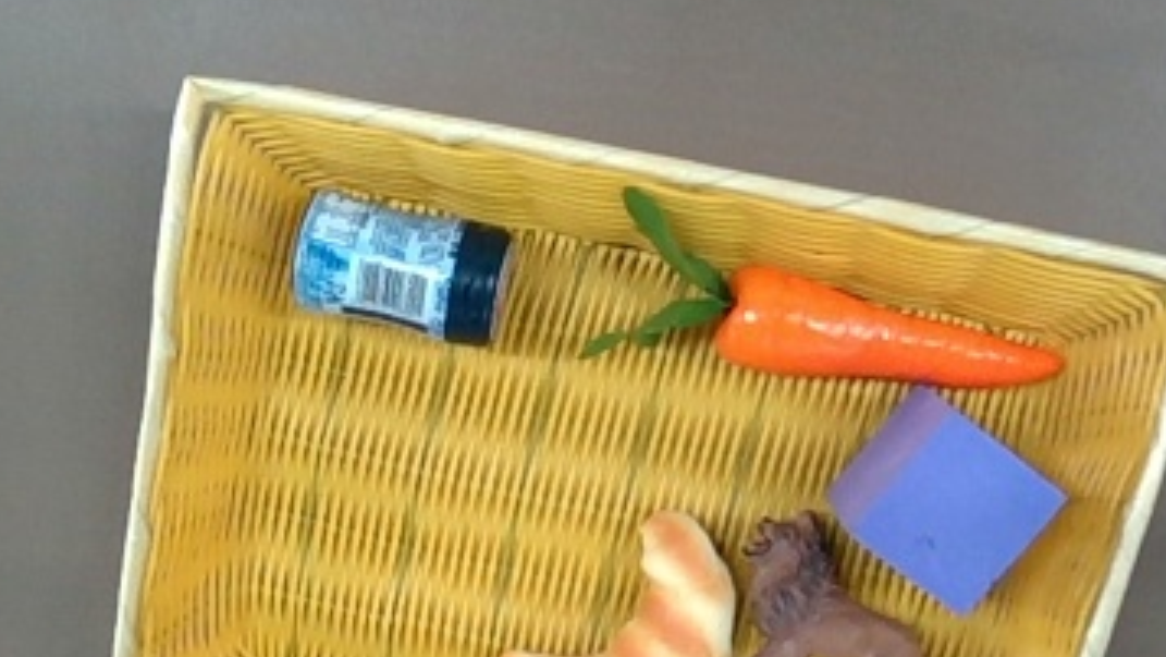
Plotting raw top-origin pixel (x, y) centers on a standard y-up chart, which point sits nearer the chart's top, the carrot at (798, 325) or the purple block at (935, 495)?
=> the purple block
If the robot must push one through a tight opening, which is the safer choice, the purple block at (935, 495) or the yellow basket at (377, 505)?
=> the purple block
Pushing a blind up over this picture from the bottom, which disappears first: the purple block at (935, 495) or the carrot?
=> the purple block
Which one would leave more free room on a small plate if set down on it, the purple block at (935, 495) or the yellow basket at (377, 505)?
=> the purple block
The carrot would fall on which page of a book spread, left or right, if the image is printed mirrored?
=> left
Sliding the camera sideways to centre the yellow basket at (377, 505), which way should it move, left or right?
=> left
